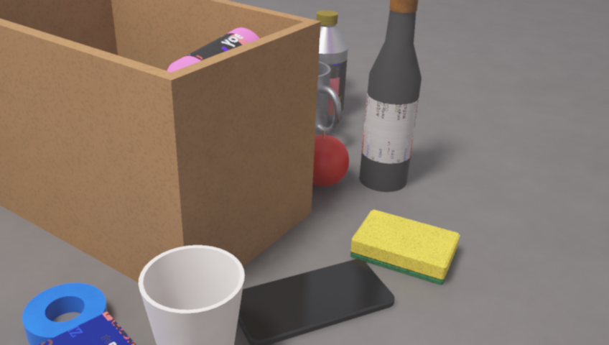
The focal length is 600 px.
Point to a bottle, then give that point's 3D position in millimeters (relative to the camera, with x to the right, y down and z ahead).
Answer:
[391,103], at (98, -77, 678)

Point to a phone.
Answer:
(311, 302)

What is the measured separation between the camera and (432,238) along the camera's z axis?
2.014 ft

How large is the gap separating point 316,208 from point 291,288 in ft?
0.498

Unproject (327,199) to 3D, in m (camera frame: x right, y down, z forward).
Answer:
(0.028, 0.032, 0.715)

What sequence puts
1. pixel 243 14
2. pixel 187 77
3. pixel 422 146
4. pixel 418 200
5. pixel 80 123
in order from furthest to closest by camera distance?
pixel 422 146 → pixel 418 200 → pixel 243 14 → pixel 80 123 → pixel 187 77

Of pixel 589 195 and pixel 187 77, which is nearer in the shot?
pixel 187 77

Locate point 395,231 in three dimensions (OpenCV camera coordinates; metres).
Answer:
(0.093, 0.061, 0.621)

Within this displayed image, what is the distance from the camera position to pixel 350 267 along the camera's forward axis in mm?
594

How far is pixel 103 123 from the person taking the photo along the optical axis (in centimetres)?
50.3

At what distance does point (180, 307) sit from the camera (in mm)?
494

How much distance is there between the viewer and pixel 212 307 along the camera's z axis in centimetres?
42.1

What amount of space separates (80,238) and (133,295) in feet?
0.308

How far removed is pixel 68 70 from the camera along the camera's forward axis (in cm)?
50.1

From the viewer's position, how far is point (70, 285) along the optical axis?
1.767 feet

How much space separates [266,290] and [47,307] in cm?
18.9

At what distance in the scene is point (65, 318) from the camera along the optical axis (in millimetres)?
530

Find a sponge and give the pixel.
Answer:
(405, 246)

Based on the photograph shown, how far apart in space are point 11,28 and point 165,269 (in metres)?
0.253

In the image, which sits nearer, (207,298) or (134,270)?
(207,298)
